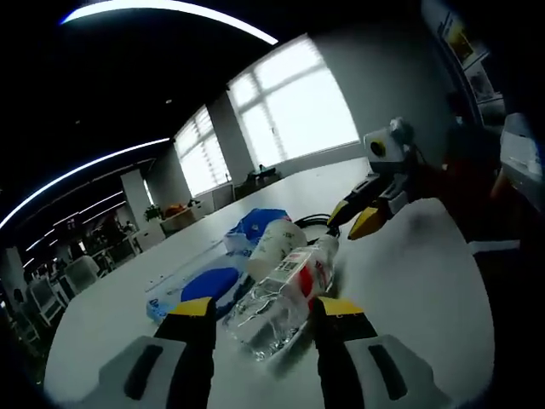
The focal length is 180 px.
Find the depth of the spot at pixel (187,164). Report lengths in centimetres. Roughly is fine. Roughly 418 cm.
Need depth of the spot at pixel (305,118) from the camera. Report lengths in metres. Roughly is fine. Roughly 2.25 m.
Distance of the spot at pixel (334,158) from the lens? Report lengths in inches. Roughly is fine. Roughly 87 in.
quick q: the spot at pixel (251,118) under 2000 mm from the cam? No.
